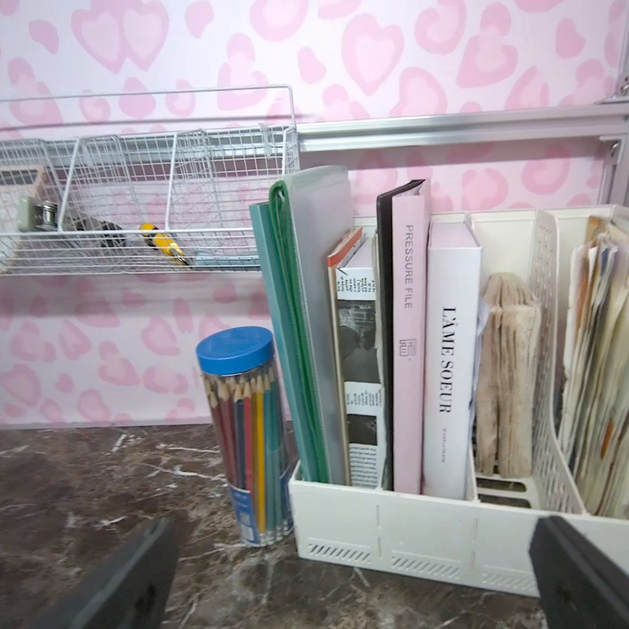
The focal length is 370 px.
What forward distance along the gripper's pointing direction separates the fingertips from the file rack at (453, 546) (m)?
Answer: That'd be 0.147 m.
